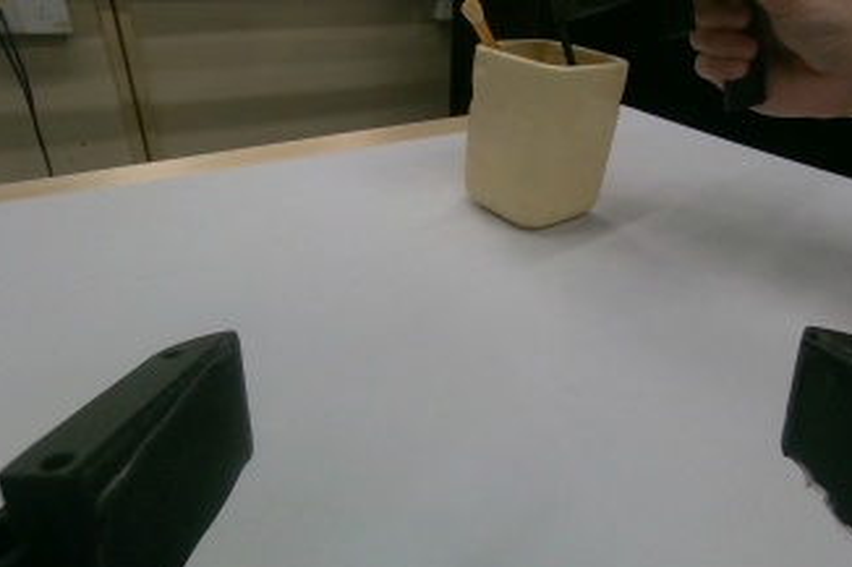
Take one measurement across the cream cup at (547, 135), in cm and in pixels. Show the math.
Actual size: about 9.7 cm
Edge pixels: (469, 119), (607, 149)
Size in the image = sqrt((607 - 469)^2 + (149 - 119)^2) = 141 px
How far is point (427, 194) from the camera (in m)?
0.438
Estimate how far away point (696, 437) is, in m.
0.246
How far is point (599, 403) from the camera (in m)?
0.258
